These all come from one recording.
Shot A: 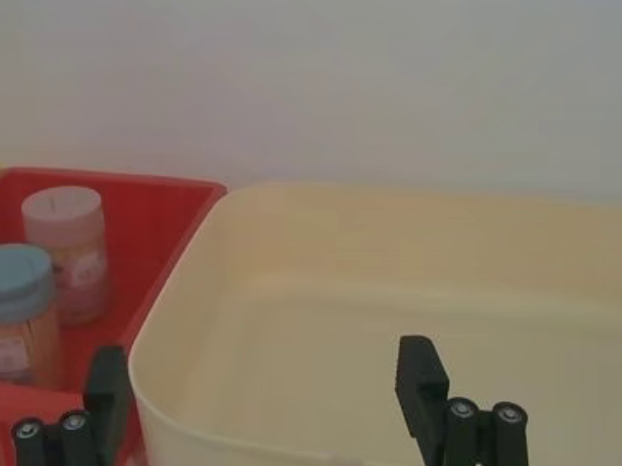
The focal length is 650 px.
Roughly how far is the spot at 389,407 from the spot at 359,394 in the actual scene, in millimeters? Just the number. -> 18
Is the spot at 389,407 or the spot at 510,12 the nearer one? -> spot at 389,407
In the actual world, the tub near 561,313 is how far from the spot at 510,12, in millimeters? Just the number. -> 200
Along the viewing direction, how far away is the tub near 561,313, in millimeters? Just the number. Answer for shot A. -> 447
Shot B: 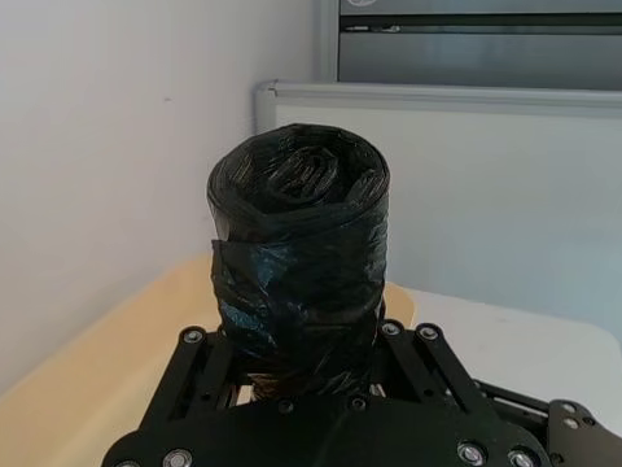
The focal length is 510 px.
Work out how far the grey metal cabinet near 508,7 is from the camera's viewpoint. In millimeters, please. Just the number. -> 997
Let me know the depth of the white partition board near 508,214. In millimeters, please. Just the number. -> 754
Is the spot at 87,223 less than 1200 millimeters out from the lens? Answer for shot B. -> Yes.
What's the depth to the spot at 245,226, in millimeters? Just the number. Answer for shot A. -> 434
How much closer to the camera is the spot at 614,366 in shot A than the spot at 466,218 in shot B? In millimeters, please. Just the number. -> 365
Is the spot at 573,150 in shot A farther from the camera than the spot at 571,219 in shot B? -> No.
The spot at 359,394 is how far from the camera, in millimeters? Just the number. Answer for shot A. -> 373
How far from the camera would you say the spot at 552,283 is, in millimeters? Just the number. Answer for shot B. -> 771
